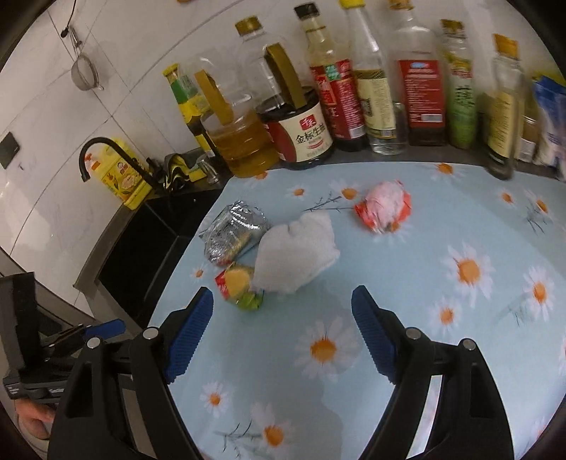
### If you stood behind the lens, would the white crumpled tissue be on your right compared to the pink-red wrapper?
no

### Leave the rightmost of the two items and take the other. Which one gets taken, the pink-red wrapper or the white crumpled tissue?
the white crumpled tissue

